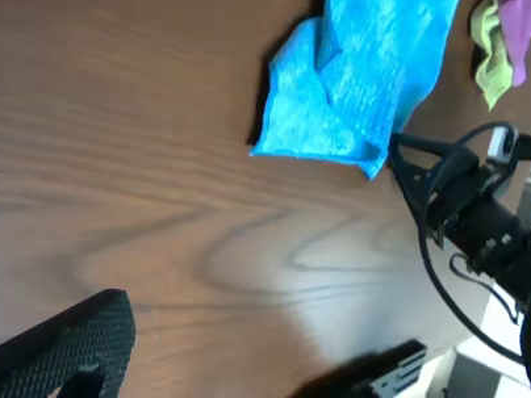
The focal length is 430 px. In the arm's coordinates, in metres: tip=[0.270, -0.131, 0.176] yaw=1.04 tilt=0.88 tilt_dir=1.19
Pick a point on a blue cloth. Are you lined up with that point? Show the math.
Blue cloth: pixel (355, 65)
Spot straight below the gripper: (30, 146)
Offset right in the image ≈ 0.235 m
Offset up in the image ≈ 0.022 m
Image right, in the arm's axes = (cos(yaw), sin(yaw)) = (cos(1.04), sin(1.04)) = (0.506, 0.862)
Image up, in the arm's axes = (-sin(yaw), cos(yaw)) = (-0.862, 0.506)
Move = offset right × image right + offset up × image up = 0.235 × (0.506, 0.862) + 0.022 × (-0.862, 0.506) = (0.100, 0.214) m
Goal = tip + move = (0.270, -0.131) + (0.100, 0.214) = (0.370, 0.083) m
Distance to move = √(0.100² + 0.214²) = 0.236 m
Lined up (within 0.02 m)? 0.236 ≥ 0.02, so no
